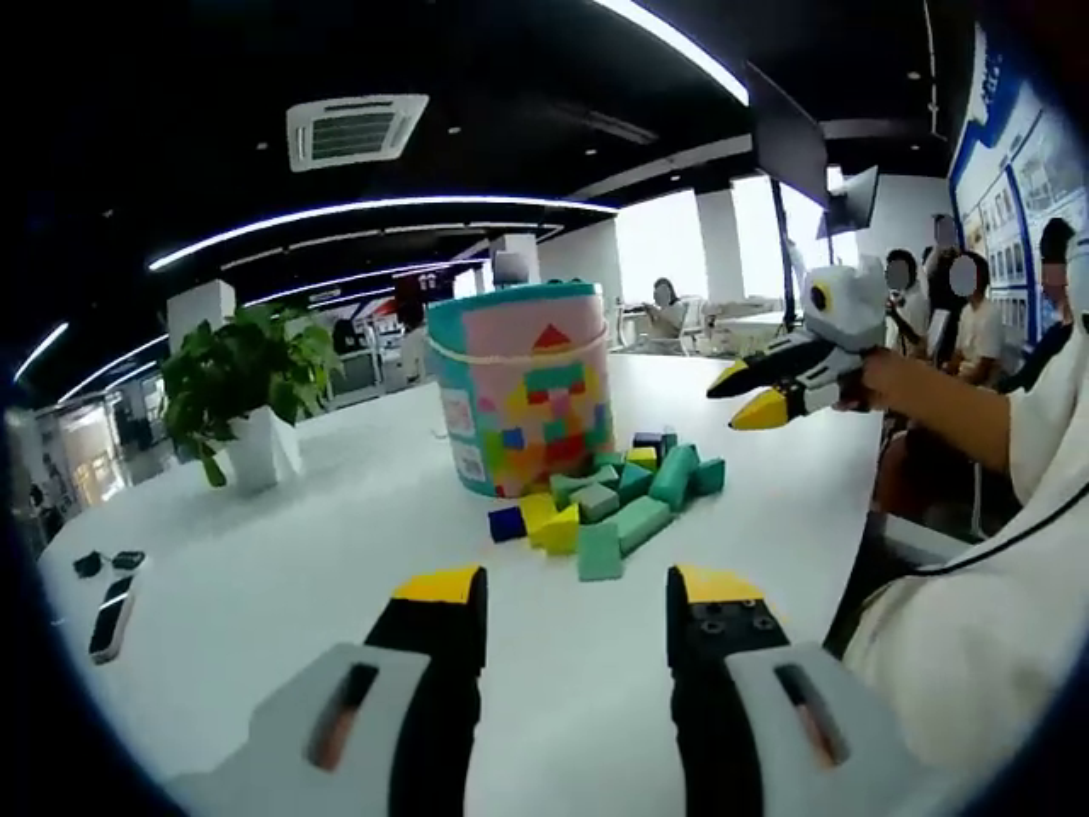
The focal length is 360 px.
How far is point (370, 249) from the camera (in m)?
5.078
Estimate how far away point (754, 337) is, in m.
2.087
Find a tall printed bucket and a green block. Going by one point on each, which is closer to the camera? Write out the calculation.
Tall printed bucket: pixel (516, 361), depth ≈ 31.5 cm
Green block: pixel (599, 543), depth ≈ 24.3 cm
Depths: 24.3 < 31.5
Answer: green block
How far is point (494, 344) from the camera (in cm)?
31.1
